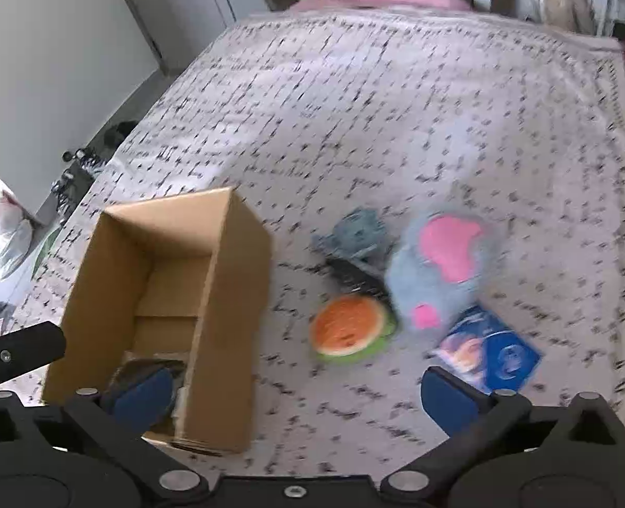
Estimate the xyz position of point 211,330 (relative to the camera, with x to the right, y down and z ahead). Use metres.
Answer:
(-0.068, 0.051, 0.253)

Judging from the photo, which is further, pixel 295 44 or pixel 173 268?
pixel 295 44

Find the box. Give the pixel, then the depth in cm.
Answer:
(227,306), 27.7 cm

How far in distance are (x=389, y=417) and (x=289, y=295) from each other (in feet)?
0.46

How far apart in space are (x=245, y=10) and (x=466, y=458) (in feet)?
5.08

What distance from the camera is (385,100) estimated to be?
1.534 ft

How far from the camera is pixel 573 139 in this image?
14.52 inches

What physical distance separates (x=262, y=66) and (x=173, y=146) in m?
0.20

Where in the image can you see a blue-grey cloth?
[355, 235]

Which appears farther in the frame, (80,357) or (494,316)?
(80,357)

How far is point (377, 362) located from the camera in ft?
0.96

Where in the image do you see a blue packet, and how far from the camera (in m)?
[493, 353], 0.255 m

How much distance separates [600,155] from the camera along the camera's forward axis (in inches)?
13.78

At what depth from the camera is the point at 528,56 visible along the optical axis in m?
0.47

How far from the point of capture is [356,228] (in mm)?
341

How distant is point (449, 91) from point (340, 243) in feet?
0.89

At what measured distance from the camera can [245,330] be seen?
302 mm

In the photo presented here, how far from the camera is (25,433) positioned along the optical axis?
5.6cm

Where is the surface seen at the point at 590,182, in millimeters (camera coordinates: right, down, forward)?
(297, -80, 334)

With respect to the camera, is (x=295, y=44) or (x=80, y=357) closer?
(x=80, y=357)
